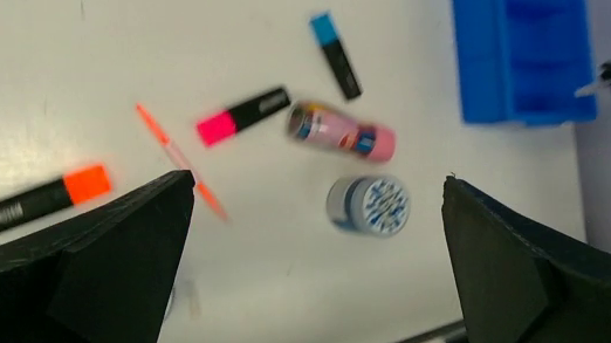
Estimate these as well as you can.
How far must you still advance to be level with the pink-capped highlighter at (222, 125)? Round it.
around 0.21 m
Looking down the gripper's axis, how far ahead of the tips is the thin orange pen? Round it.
around 0.18 m
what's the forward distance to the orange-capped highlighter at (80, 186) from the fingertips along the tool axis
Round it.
around 0.13 m
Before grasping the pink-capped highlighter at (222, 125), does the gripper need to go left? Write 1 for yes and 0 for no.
1
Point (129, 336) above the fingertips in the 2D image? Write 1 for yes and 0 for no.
0
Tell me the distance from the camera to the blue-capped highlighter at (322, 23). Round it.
around 0.53 m
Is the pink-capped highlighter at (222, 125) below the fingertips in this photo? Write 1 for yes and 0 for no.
0
